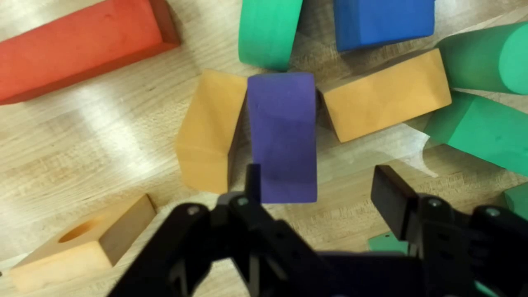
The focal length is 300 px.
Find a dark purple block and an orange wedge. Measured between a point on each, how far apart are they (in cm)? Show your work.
Dark purple block: at (284, 140), depth ≈ 18.3 cm
Orange wedge: at (210, 132), depth ≈ 21.6 cm
Gap in the image plane ≈ 5.1 cm
Depth gap = 21.6 − 18.3 = 3.3 cm
Straight-line distance = √(gap in the image plane² + depth gap²) = √(5.1² + 3.3²) = 6.1 cm
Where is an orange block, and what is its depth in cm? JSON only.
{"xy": [388, 97], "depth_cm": 20.1}
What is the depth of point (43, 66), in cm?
21.2
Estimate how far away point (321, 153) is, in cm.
25.4
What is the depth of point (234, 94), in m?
0.233
